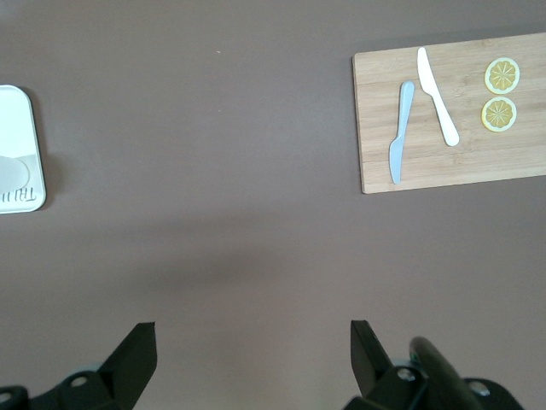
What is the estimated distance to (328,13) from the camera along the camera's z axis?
560mm

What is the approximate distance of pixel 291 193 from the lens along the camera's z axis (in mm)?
596

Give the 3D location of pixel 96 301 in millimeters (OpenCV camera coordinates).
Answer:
(-336, 180, 619)

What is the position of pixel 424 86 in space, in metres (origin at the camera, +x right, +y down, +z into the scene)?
(0.257, -0.206, 0.564)

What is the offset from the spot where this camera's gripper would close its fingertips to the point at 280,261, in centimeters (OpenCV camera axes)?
(2.1, 4.2, 44.7)

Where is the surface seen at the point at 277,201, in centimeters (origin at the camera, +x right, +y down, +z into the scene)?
(0.5, -0.9, 59.7)

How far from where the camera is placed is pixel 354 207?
600 mm

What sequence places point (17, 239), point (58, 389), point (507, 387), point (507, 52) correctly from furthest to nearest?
1. point (507, 387)
2. point (17, 239)
3. point (507, 52)
4. point (58, 389)

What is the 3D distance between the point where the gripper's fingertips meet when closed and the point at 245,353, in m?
0.520

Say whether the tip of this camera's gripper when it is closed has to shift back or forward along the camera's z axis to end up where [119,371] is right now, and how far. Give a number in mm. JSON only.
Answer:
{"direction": "back", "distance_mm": 49}

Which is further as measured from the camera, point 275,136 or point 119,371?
point 275,136

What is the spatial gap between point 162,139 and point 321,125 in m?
0.282

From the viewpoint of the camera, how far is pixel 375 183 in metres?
0.582

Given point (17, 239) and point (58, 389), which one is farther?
point (17, 239)

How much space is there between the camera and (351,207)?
23.60 inches

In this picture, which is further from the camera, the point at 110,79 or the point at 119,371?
the point at 110,79

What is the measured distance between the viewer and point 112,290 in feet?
2.021

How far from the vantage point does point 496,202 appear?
59.9cm

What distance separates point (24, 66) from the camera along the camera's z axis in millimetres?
568

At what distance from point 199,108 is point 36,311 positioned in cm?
49.2

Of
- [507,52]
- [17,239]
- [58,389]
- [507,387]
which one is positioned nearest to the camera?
[58,389]

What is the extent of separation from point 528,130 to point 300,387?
24.82 inches

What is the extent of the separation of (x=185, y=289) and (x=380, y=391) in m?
0.565

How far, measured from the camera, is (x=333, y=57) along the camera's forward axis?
569mm

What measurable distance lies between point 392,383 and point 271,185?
1.656 ft

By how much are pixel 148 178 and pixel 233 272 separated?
0.228m

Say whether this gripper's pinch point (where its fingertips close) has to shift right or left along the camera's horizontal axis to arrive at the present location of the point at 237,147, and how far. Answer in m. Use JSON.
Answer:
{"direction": "left", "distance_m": 0.055}
